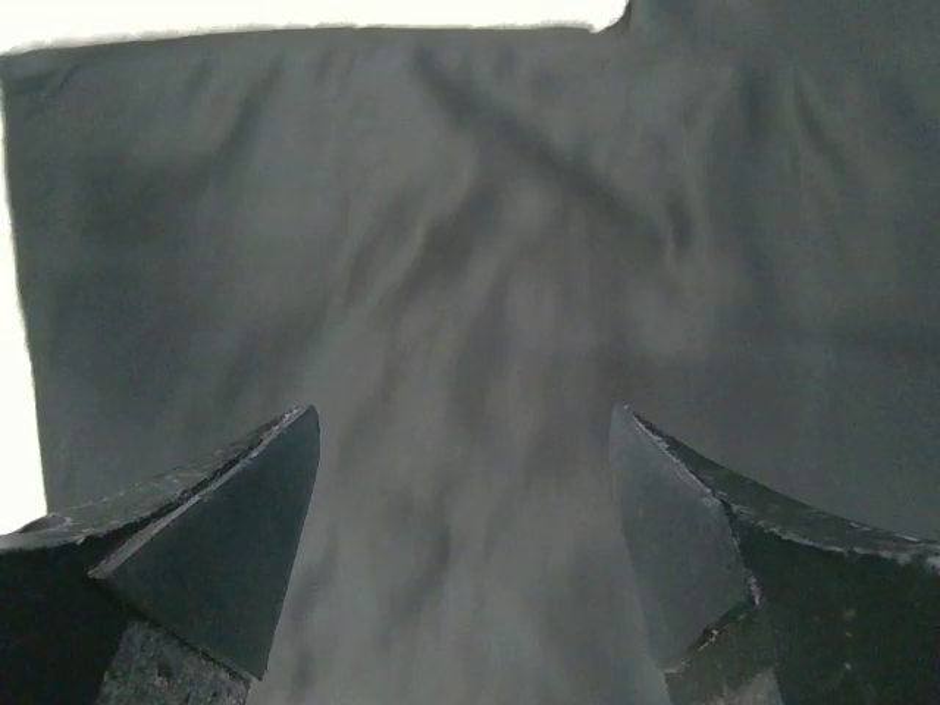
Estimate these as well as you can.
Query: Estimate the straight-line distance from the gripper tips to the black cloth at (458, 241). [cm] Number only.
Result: 13.6
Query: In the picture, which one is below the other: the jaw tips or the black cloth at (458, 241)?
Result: the jaw tips
